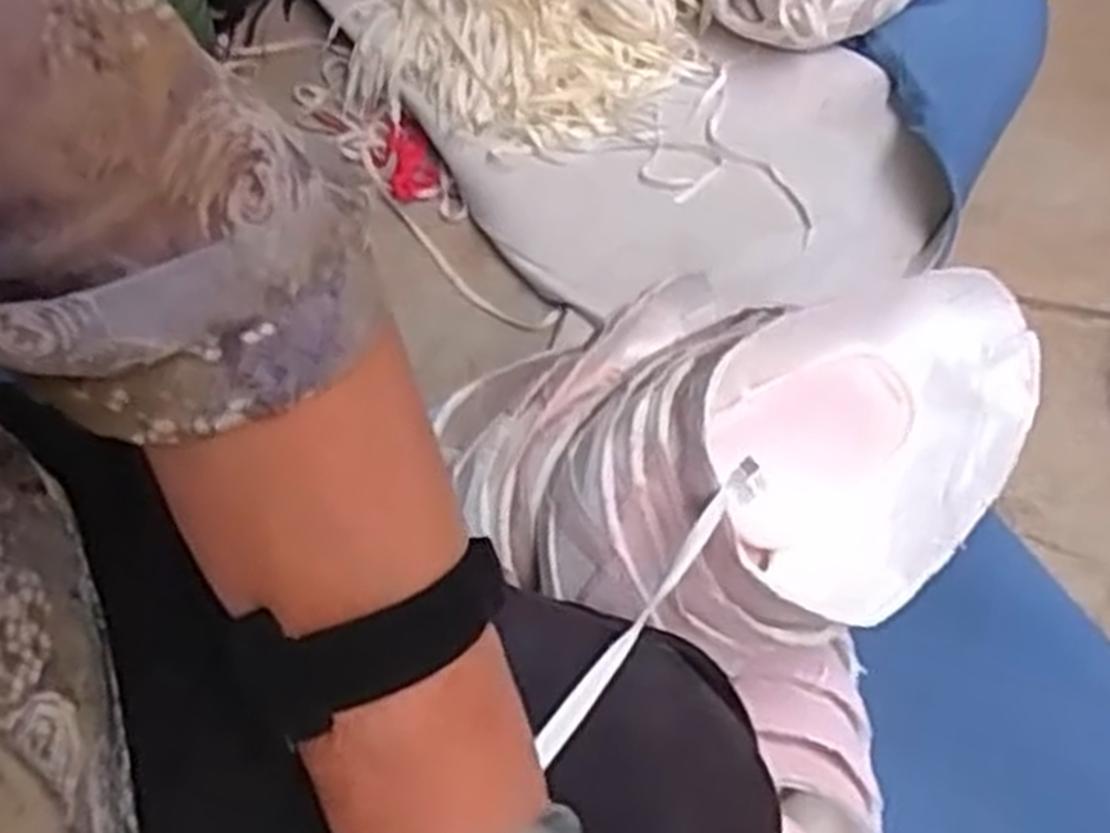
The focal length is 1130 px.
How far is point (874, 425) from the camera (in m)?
0.54
